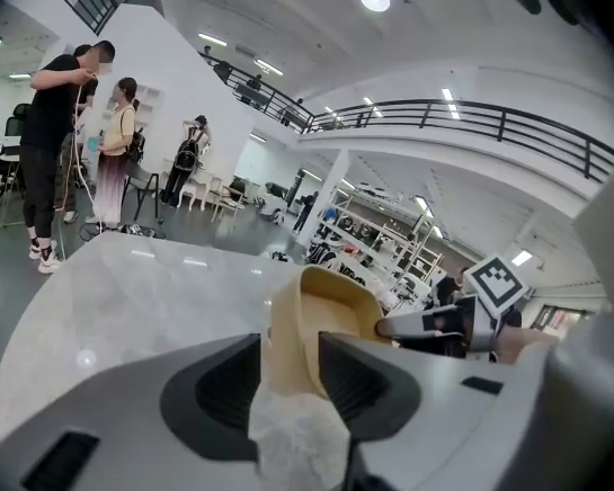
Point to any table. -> [143, 314]
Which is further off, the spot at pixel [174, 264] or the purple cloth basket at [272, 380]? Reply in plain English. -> I can't tell, because I don't see any purple cloth basket.
